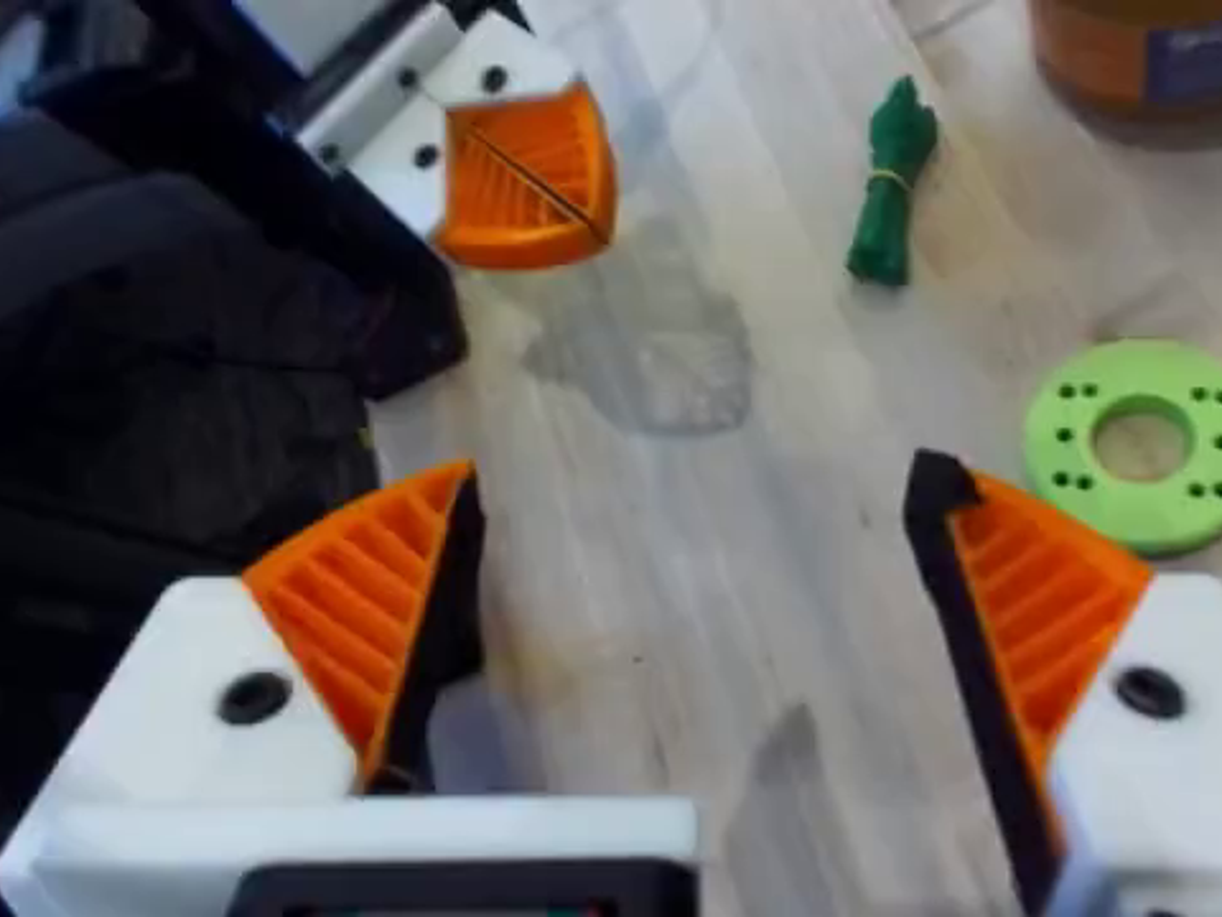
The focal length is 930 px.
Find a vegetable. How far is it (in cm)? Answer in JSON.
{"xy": [889, 187], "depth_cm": 44.3}
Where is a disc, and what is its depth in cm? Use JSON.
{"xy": [1141, 447], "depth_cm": 38.3}
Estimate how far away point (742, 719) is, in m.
0.409
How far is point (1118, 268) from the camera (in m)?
0.415
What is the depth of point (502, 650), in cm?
46.0
